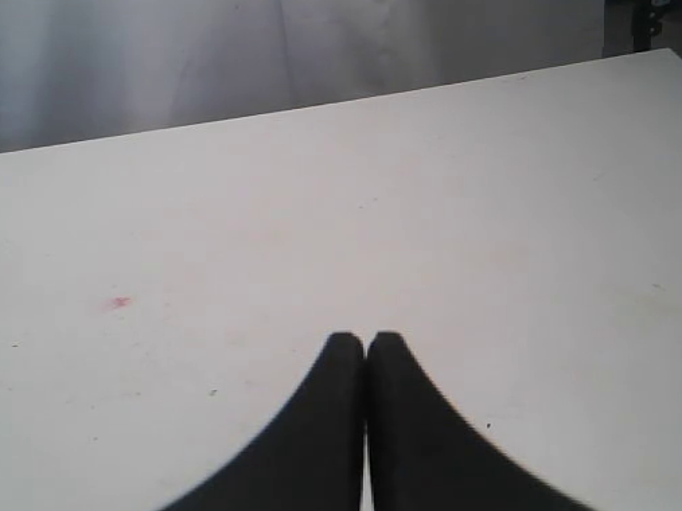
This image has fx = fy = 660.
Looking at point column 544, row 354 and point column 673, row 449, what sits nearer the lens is point column 673, row 449.
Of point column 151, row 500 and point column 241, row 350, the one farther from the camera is point column 241, row 350.
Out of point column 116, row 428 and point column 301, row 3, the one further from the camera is point column 301, row 3.
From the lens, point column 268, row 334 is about 419mm away.
